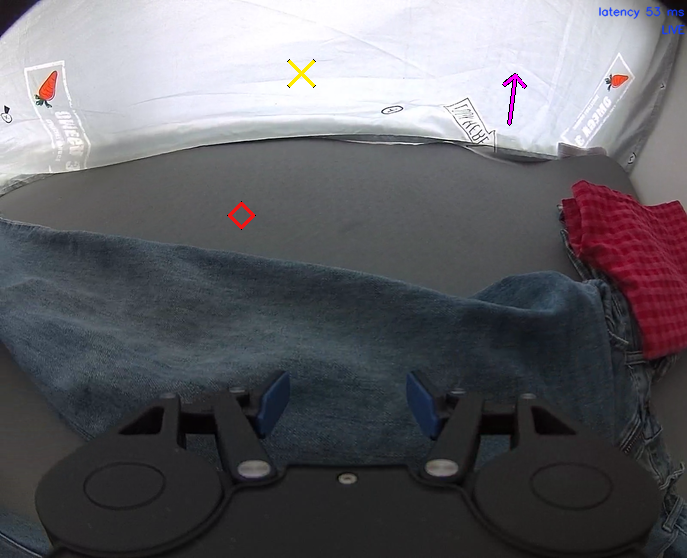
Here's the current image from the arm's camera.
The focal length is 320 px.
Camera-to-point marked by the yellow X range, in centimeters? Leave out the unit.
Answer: 29.2
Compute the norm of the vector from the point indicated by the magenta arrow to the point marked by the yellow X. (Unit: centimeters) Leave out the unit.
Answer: 28.2
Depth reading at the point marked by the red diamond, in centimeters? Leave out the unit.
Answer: 28.9
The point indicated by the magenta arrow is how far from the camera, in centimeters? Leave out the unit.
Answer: 31.0
